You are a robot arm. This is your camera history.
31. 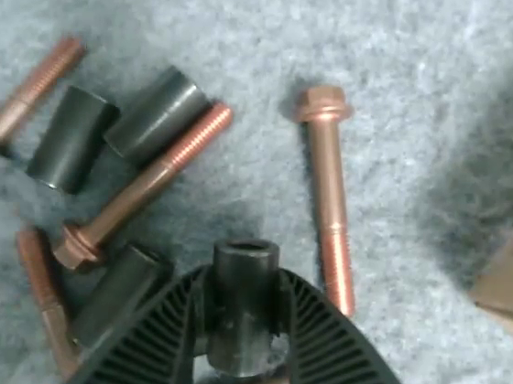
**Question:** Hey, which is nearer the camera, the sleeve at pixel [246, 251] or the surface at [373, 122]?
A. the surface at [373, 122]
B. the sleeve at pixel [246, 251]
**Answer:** B.

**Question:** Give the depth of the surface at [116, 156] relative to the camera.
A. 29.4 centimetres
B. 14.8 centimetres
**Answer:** B.

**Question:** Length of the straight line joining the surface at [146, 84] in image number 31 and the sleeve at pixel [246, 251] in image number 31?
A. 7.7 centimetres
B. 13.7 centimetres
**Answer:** A.

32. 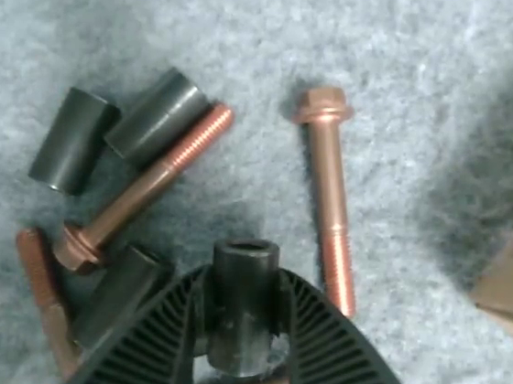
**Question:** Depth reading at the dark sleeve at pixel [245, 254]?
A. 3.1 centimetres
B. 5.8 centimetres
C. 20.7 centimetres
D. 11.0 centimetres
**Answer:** D.

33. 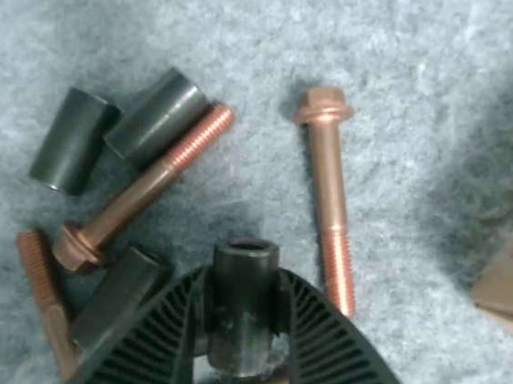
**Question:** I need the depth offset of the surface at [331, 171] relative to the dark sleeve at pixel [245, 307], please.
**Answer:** 2.0 centimetres

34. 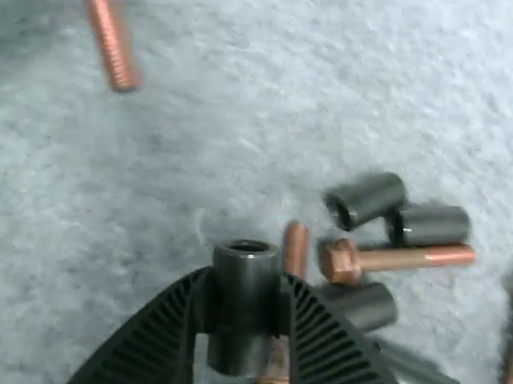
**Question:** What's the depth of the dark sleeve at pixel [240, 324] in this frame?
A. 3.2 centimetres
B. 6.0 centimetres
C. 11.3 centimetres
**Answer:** C.

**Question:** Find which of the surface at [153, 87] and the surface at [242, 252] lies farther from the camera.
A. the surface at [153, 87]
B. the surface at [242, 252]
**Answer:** A.

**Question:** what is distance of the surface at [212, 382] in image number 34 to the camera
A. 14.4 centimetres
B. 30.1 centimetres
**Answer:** A.

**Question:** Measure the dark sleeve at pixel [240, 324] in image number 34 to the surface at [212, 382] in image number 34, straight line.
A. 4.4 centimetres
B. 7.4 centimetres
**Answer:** A.

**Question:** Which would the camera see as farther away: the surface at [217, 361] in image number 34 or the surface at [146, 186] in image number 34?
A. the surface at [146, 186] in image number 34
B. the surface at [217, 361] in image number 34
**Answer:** A.

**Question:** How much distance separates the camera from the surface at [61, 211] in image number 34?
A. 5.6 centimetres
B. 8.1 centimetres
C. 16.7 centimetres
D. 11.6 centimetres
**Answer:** C.

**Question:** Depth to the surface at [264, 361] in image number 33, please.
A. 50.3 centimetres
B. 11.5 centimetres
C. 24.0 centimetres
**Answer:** B.

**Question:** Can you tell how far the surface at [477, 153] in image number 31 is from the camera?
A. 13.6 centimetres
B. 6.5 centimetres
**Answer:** A.

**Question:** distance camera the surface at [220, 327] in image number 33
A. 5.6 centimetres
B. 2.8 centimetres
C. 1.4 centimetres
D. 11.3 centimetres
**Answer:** D.

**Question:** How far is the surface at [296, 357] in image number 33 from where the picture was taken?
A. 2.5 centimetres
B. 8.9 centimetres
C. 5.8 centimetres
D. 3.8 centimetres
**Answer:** B.

